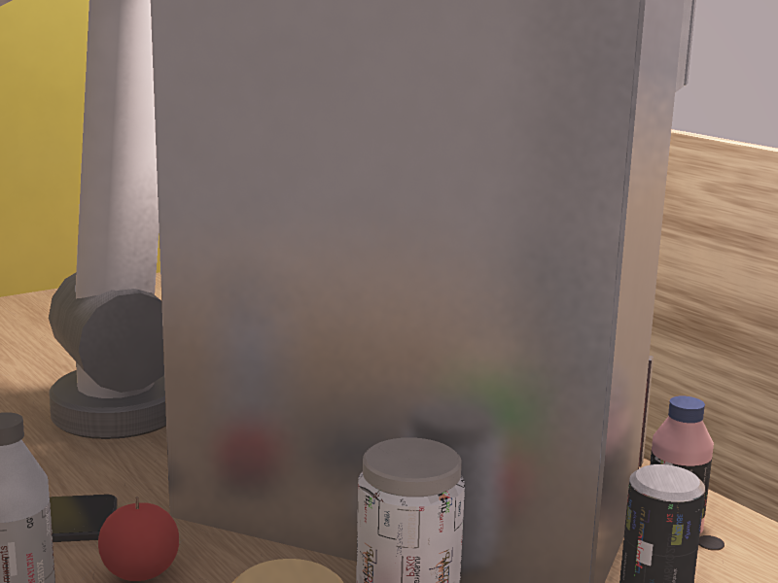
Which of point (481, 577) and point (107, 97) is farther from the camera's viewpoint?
point (107, 97)

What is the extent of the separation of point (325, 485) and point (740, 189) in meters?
0.687

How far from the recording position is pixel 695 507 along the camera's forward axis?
78.4cm

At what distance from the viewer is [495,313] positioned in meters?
0.829

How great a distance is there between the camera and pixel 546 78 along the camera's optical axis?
2.520 feet

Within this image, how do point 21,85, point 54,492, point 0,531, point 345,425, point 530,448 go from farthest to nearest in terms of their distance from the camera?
point 21,85 → point 54,492 → point 345,425 → point 530,448 → point 0,531

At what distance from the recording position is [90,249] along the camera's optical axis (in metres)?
1.133

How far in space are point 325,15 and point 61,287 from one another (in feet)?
1.739

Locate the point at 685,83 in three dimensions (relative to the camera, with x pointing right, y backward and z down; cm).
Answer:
(27.5, -103.7, -19.4)

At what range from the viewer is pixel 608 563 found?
3.015 feet

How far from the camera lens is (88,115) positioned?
1109 millimetres

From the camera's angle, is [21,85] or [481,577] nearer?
[481,577]

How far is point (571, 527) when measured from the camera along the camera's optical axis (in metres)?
0.852

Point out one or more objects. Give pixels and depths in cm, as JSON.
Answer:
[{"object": "coin", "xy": [711, 542], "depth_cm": 97.7}]

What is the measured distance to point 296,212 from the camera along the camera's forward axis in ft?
2.857

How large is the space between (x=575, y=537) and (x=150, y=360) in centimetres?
51.0

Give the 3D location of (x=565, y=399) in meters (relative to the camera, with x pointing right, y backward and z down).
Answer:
(0.131, -0.826, 0.080)

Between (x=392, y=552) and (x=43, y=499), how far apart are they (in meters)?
0.257
